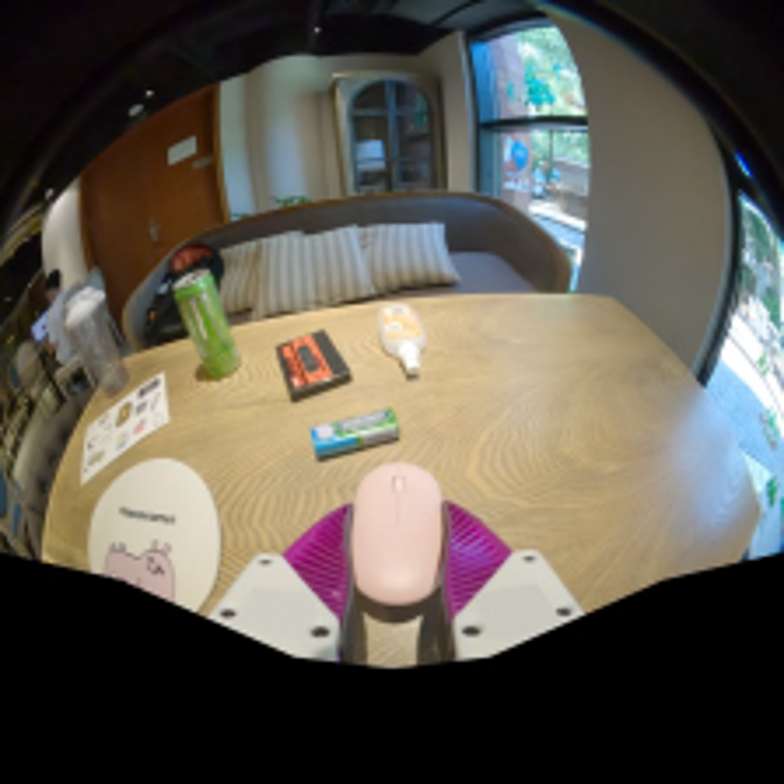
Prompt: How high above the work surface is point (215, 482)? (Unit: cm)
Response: 0.0 cm

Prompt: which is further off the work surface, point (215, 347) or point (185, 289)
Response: point (185, 289)

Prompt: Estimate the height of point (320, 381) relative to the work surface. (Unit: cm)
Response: 1.5 cm

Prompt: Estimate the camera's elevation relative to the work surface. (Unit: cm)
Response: 23.4 cm

